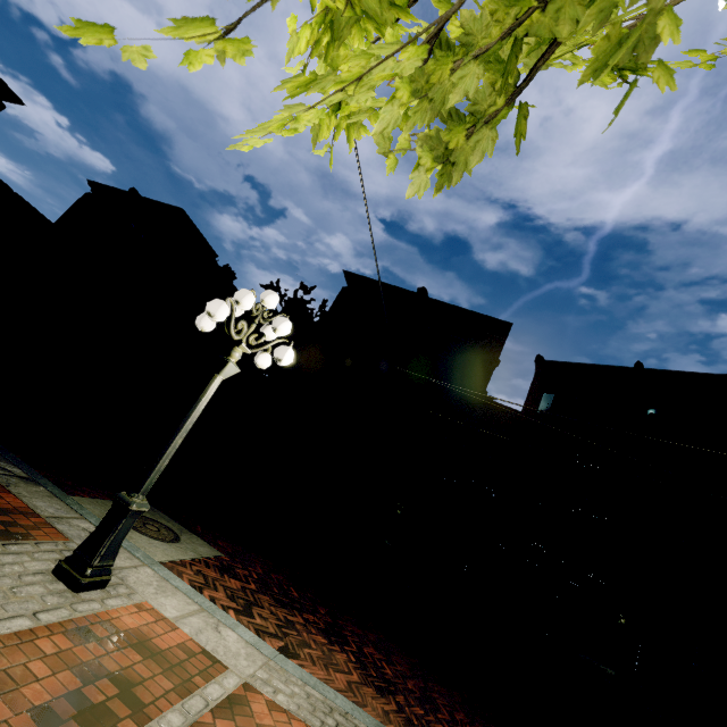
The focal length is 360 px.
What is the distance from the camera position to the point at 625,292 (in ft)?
261

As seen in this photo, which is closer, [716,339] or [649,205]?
[716,339]

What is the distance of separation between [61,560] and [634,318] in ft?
319

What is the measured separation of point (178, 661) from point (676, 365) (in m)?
94.9

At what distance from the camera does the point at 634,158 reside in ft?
258

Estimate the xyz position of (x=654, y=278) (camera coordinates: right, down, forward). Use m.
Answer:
(61.77, -17.94, 77.06)

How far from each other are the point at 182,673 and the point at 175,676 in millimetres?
91

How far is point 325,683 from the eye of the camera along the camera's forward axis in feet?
14.6

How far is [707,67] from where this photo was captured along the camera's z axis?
1.41 meters

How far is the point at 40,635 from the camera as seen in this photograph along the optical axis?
2.77 meters

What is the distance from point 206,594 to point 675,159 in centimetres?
10689

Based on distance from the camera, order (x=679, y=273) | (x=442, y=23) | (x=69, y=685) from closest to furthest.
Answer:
(x=442, y=23) → (x=69, y=685) → (x=679, y=273)

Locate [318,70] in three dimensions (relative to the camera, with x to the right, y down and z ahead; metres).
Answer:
(-0.17, -1.12, 1.40)

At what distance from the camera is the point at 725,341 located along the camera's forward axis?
69.2 meters

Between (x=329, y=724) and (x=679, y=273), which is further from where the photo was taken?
(x=679, y=273)

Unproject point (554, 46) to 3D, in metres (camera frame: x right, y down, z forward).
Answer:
(0.43, -0.72, 0.82)

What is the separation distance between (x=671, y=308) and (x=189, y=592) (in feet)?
319

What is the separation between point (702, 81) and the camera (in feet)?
235

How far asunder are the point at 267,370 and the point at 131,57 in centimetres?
1807

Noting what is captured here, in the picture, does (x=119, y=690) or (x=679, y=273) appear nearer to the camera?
(x=119, y=690)

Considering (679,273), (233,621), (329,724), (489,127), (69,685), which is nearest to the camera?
(489,127)

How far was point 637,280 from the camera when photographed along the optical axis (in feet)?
258

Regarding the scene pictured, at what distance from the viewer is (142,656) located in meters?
3.12
